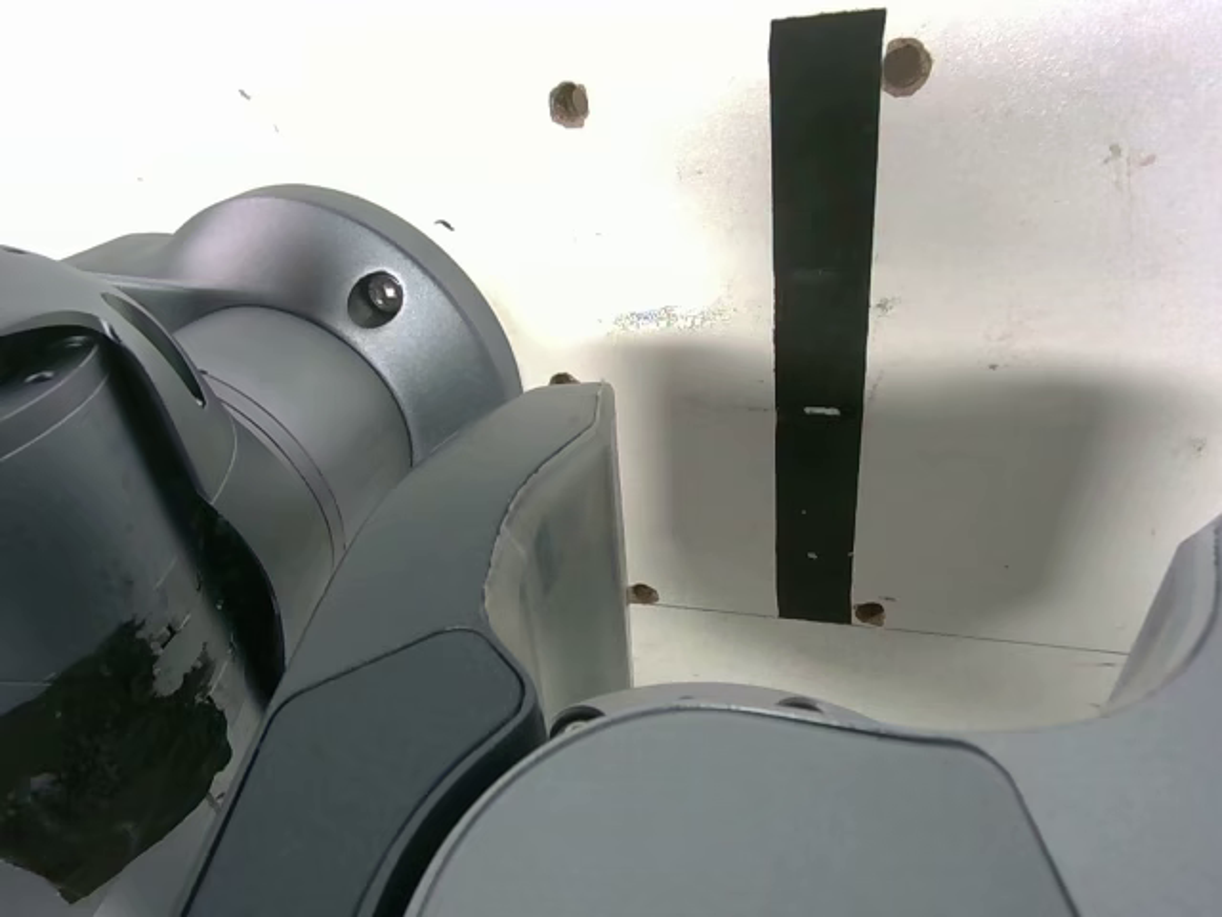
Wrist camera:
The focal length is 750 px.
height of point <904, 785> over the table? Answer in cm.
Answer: Its height is 12.3 centimeters.
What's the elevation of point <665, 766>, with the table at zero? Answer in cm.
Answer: Its height is 12.5 centimeters.
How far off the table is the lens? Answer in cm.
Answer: The camera is at 15.9 centimeters.
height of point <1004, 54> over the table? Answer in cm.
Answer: Its height is 0.0 centimeters.
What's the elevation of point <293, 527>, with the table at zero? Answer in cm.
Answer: It's 6.7 centimeters up.
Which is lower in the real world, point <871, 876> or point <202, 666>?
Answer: Point <202, 666> is lower.
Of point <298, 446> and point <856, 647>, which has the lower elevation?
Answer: It's point <856, 647>.
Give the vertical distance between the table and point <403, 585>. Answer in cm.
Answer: It's 10.8 centimeters up.
